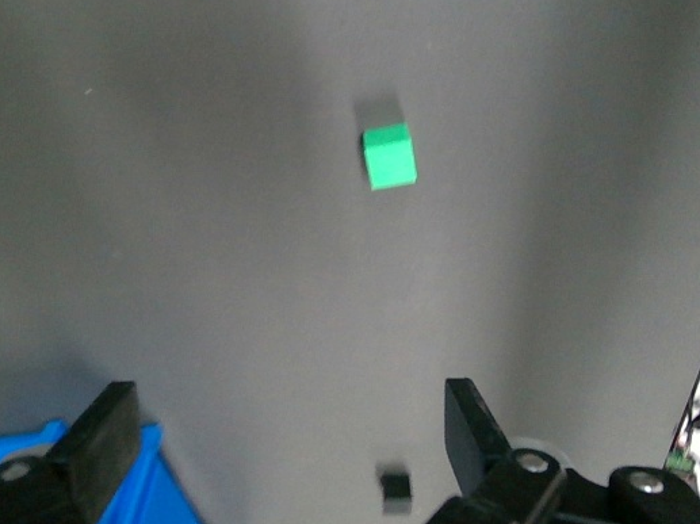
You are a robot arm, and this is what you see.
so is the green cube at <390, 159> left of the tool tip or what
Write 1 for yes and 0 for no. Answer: 0
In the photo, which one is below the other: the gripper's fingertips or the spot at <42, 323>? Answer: The gripper's fingertips.
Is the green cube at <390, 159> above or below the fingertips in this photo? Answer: Above.
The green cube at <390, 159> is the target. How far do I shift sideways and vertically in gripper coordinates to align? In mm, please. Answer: 58 mm right, then 84 mm up.
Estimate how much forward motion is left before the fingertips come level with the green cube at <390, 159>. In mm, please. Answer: Approx. 238 mm.
